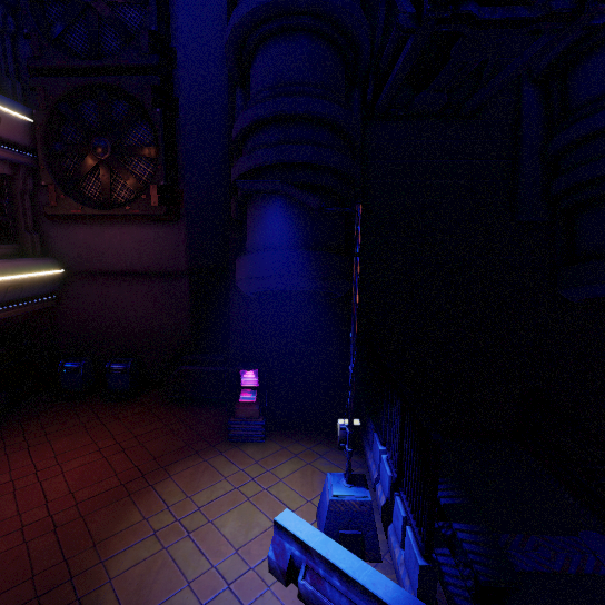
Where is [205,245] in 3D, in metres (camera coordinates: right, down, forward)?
(-3.52, -2.05, 12.69)

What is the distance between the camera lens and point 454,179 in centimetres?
955

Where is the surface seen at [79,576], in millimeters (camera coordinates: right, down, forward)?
(-3552, 4359, 5505)

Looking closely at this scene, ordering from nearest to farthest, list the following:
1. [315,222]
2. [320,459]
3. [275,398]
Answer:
[315,222]
[320,459]
[275,398]

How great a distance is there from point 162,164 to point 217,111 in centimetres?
322

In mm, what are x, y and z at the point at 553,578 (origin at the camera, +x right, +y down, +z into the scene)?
(4042, 4477, 5865)

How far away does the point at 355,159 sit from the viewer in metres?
8.64

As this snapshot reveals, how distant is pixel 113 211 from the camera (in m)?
11.0

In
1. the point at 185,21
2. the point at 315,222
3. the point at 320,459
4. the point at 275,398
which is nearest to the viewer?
the point at 315,222

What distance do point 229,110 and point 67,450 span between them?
9744mm

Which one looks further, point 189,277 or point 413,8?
point 189,277

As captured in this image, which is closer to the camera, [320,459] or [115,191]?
[320,459]

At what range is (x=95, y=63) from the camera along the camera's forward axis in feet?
33.8

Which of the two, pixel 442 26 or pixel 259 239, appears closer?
pixel 442 26

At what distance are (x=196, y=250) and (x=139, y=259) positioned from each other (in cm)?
197

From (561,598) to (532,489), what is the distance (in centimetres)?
268

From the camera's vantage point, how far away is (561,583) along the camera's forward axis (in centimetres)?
579

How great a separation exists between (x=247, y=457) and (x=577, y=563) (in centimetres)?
655

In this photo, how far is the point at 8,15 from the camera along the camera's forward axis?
1060 centimetres

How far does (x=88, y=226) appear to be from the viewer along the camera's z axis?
39.5 ft

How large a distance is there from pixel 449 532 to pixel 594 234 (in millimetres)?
6704

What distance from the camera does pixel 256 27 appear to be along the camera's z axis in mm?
7435

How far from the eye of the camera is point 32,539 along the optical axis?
20.2 feet
